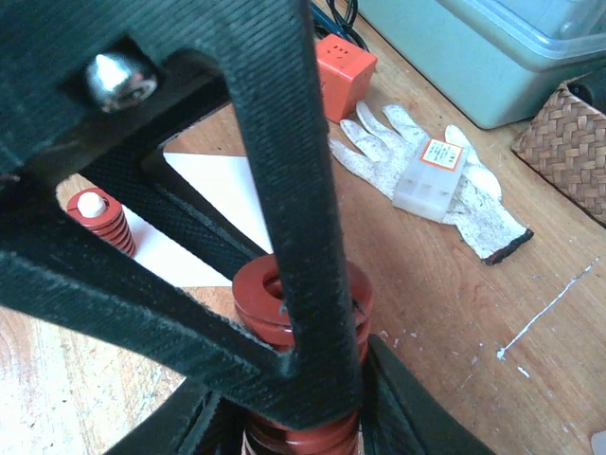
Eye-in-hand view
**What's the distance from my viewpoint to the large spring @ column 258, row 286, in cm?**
7.6 cm

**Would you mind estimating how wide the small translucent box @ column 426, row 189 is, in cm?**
4.8 cm

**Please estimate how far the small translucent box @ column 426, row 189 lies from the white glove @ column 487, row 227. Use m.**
0.070 m

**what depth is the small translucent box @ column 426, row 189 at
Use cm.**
33.1 cm

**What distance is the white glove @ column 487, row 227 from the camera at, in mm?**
341 mm

